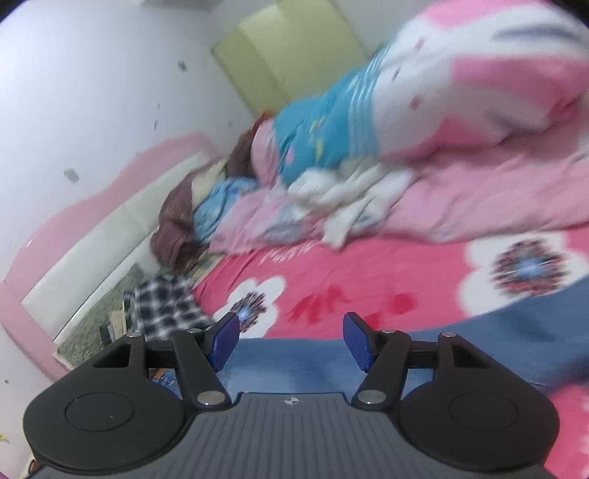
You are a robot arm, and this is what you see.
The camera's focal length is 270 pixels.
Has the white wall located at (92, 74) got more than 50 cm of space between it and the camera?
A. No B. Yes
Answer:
B. Yes
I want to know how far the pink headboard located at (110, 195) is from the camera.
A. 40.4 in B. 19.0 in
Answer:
A. 40.4 in
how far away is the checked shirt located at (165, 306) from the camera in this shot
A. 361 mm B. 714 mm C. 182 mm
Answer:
B. 714 mm
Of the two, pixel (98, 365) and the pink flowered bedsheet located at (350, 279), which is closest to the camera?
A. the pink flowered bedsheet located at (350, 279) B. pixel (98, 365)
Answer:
B. pixel (98, 365)
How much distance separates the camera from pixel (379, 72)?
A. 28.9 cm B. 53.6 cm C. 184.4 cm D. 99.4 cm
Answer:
B. 53.6 cm
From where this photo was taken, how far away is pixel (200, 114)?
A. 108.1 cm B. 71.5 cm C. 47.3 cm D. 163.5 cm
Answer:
D. 163.5 cm
